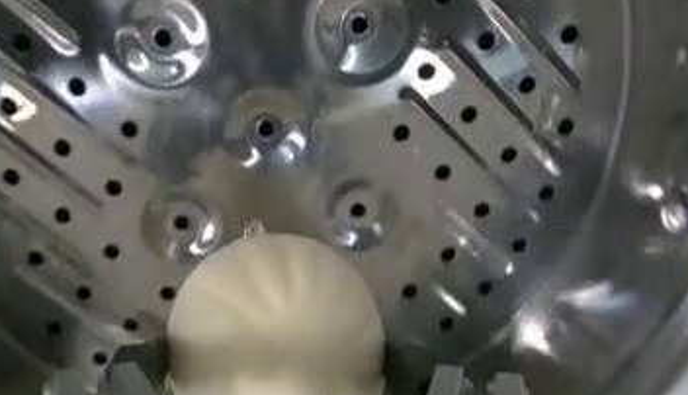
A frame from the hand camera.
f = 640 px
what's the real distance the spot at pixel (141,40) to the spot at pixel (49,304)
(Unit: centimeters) Approximately 12.0 centimeters
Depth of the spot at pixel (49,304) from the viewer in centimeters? Approximately 25.8 centimeters
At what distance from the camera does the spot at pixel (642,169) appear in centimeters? Approximately 26.0 centimeters
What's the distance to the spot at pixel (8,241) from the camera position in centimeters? Approximately 24.5 centimeters
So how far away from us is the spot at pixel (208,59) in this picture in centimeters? Approximately 23.4 centimeters
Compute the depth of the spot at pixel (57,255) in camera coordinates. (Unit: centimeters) Approximately 25.1 centimeters
